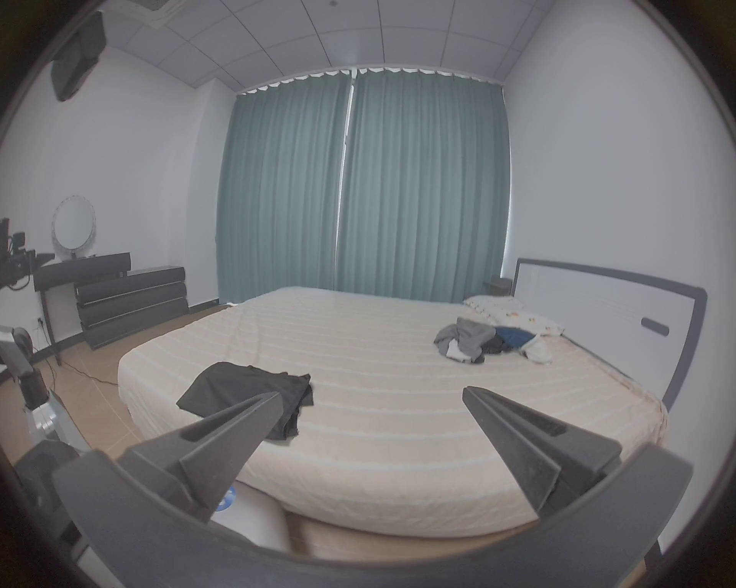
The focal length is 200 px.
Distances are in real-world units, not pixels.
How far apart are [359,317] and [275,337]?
1.612 ft

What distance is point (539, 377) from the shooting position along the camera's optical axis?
556 mm

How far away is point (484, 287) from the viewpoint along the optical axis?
6.156ft

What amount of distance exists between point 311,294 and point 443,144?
6.192 ft

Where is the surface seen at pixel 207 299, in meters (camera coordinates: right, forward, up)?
(-2.040, 2.115, -0.075)

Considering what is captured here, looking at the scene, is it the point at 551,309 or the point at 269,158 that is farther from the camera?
the point at 269,158

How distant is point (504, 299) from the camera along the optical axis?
1.373 metres

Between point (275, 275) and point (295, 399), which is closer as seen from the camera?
point (295, 399)

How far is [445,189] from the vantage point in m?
1.692

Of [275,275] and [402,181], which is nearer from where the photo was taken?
[402,181]

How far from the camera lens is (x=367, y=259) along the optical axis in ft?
6.396

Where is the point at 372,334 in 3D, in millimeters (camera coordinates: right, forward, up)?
(22, 909, -185)

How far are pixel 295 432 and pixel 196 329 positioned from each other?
0.710 meters

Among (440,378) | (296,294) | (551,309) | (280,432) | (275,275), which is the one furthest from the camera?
(275,275)

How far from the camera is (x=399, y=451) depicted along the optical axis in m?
0.332

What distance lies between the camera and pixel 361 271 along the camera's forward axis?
6.498 feet

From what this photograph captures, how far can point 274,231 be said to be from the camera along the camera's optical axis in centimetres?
201.9

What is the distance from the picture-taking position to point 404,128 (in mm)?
1603

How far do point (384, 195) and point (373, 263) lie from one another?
677 mm

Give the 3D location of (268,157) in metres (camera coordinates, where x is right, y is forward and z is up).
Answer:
(-1.136, 1.843, 1.556)

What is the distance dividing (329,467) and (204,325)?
0.842 metres

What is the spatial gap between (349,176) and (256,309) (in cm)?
151.6

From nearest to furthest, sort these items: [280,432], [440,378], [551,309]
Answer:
[280,432] < [440,378] < [551,309]
